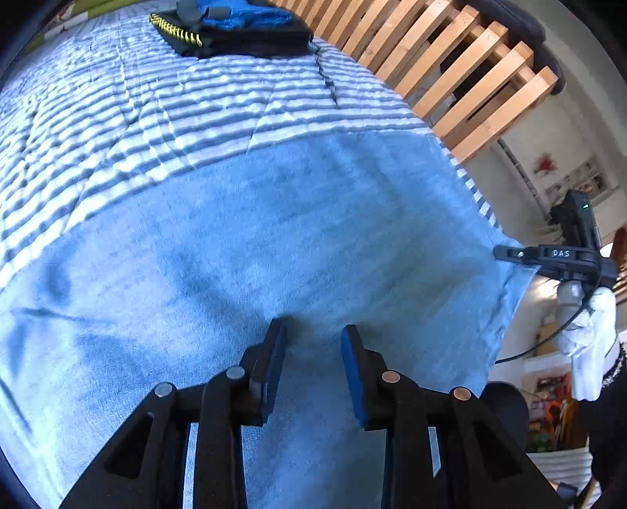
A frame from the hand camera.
Input: Is the spot at x=165, y=391 in front of the spot at x=245, y=248, as seen from the camera?
A) Yes
B) No
Output: A
Input: Guess how far the spot at x=392, y=318 is from the lens.
A) 0.079m
B) 0.144m
Output: B
Input: If you stretched a string from the spot at x=245, y=248 straight to the spot at x=124, y=242, how long would it be?
A) 0.132m
B) 0.070m
Output: B
Input: What depth would a depth sensor at the camera report for the spot at x=124, y=242?
A) 0.102m
B) 0.206m
Output: A
Input: distance from camera to the spot at x=488, y=334?
A) 0.103m
B) 0.064m
C) 0.165m
Output: C
